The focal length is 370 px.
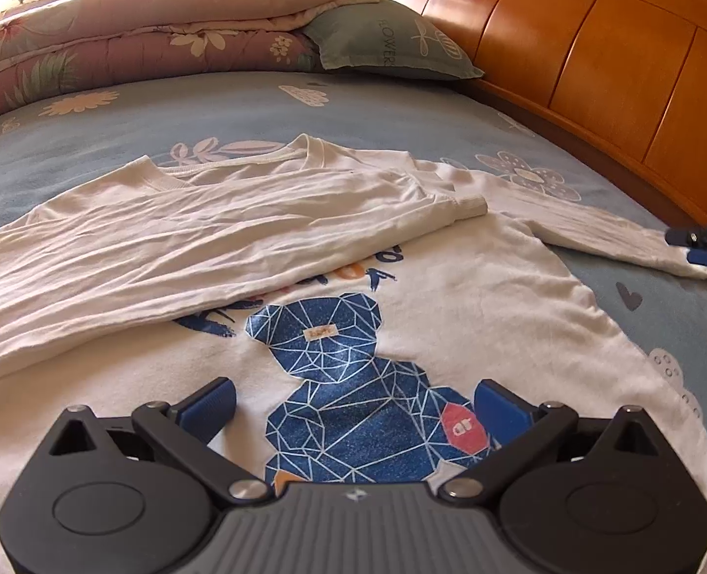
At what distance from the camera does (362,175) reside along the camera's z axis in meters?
0.300

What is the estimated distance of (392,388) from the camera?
0.161 metres

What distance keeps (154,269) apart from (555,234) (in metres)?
0.322

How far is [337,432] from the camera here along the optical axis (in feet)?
0.462

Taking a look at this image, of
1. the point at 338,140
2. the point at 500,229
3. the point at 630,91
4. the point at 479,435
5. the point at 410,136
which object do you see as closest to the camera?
the point at 479,435

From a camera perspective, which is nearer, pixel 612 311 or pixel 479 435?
pixel 479 435

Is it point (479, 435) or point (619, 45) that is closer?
point (479, 435)

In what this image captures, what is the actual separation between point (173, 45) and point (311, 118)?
435 mm

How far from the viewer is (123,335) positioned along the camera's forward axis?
0.502ft

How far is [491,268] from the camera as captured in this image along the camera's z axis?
0.810 feet

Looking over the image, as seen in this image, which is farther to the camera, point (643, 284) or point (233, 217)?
point (643, 284)

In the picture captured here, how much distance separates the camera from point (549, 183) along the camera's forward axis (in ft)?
1.511

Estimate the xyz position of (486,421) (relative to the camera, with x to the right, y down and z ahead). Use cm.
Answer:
(5.4, 5.4, 13.4)

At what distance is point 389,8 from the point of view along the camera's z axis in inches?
27.80

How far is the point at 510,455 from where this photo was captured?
0.222 ft

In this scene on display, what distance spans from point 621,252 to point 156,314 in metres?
0.424

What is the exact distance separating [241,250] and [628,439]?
207 millimetres

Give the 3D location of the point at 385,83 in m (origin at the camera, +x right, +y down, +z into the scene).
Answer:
(0.070, -0.459, 0.733)

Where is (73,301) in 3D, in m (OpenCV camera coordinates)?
(-0.150, 0.007, 0.153)

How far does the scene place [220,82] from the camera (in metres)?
0.560

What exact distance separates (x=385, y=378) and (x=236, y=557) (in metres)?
0.127

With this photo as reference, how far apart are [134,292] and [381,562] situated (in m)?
0.181

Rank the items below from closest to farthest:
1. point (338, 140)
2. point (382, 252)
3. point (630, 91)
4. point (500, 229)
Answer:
point (382, 252) → point (500, 229) → point (338, 140) → point (630, 91)
